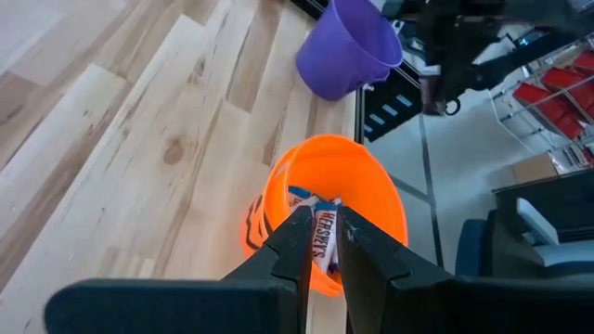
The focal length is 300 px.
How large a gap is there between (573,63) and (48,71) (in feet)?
16.560

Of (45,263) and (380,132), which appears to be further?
(380,132)

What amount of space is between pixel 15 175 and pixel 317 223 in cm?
26.3

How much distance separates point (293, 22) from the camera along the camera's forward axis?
0.551m

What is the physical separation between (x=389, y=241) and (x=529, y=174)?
13.759 ft

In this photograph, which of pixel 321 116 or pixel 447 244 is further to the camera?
pixel 447 244

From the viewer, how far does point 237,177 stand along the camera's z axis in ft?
1.155

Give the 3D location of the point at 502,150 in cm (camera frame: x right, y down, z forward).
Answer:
(253.9, -23.5, 371.5)

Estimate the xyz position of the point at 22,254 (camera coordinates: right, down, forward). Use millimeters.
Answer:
(-205, 63, 221)

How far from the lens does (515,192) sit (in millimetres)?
2864

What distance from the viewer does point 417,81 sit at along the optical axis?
0.727 metres

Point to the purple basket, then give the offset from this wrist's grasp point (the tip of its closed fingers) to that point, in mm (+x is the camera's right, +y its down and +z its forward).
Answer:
(348, 50), offset (59, -184, 306)

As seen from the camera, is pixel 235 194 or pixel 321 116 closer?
pixel 235 194

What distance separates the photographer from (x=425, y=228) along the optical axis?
208.9 centimetres

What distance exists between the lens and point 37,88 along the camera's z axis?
10.58 inches

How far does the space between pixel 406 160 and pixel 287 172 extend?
223.4 cm

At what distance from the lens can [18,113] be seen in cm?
25.3

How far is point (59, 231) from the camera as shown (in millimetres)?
238
